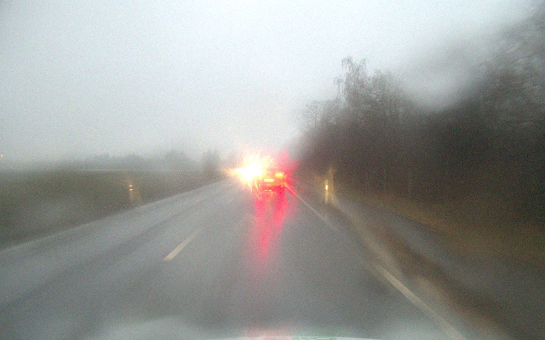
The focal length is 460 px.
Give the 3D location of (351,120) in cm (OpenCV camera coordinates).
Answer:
(510, -304, 3139)

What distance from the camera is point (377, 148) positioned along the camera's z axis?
29.5m

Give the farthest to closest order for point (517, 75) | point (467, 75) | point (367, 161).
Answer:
1. point (367, 161)
2. point (467, 75)
3. point (517, 75)

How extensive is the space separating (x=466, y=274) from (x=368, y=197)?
1994 centimetres

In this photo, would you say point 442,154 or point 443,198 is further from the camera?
point 443,198

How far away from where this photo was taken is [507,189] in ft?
50.0

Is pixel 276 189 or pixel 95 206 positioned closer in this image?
pixel 95 206

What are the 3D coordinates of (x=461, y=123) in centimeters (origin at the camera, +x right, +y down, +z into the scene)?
(752, -170, 1870)

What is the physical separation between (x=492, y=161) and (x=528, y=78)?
3220mm

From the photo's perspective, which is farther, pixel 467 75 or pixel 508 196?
pixel 467 75

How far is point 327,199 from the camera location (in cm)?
2047

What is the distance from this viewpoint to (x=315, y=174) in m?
20.5

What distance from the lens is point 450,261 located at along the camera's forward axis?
28.2ft

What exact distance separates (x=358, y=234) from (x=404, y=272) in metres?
4.49

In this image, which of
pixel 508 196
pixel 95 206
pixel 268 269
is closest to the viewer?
pixel 268 269

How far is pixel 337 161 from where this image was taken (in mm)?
48477

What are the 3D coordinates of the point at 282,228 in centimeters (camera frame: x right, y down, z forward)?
(28, 301, 2364)

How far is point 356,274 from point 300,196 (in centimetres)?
1762

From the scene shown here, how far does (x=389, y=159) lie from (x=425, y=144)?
1034 cm

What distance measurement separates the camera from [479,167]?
1826cm

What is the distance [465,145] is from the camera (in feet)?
60.5

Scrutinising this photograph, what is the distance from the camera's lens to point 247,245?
895cm

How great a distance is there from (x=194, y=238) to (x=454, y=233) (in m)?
7.29
